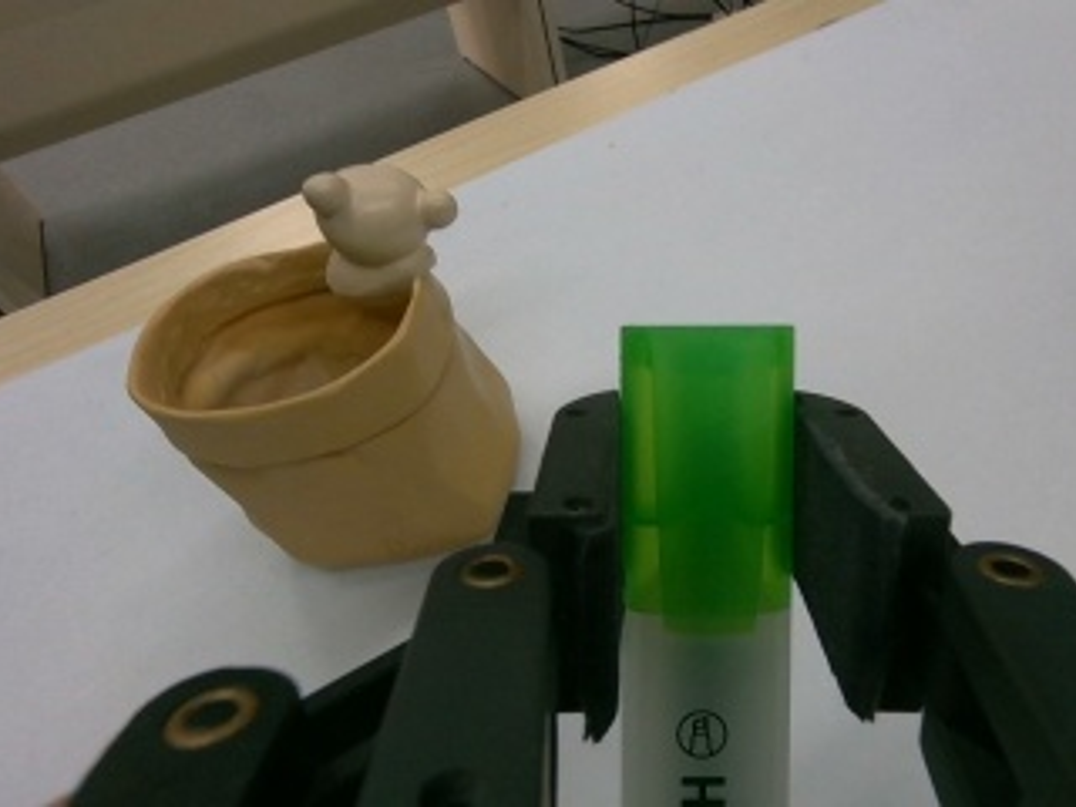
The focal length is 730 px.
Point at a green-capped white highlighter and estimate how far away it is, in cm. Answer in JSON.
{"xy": [707, 378], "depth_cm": 9.1}
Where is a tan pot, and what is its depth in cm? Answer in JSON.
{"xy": [331, 401], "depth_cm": 16.3}
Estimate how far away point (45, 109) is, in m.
1.229
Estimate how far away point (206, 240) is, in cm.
39.4
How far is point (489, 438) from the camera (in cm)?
20.8
